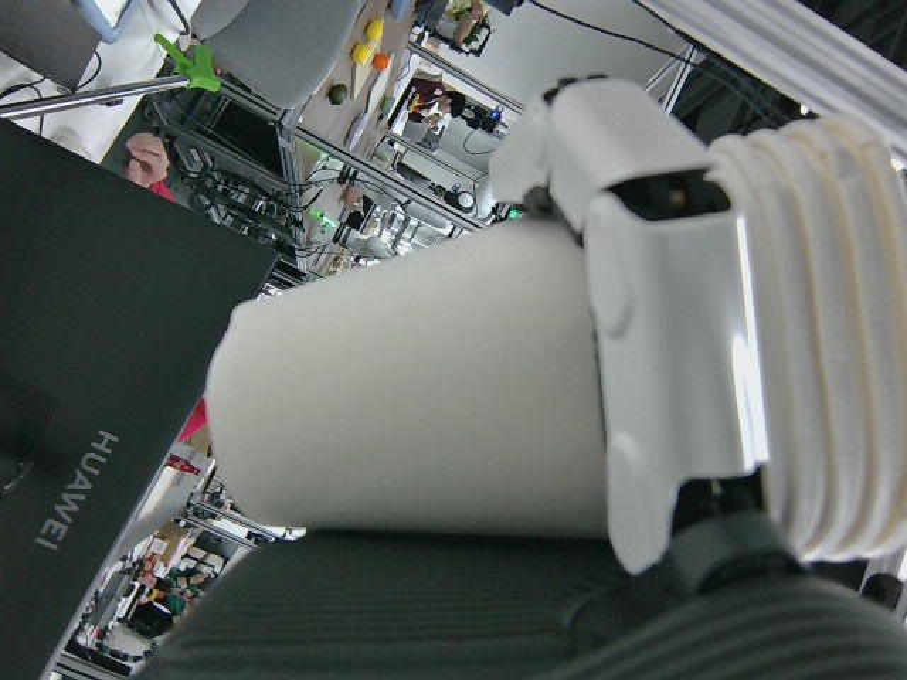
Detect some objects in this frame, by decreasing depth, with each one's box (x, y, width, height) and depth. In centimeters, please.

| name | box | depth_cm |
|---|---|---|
| gray chair | [193, 0, 171, 108] | 162.3 |
| green plastic clamp | [154, 34, 67, 58] | 104.8 |

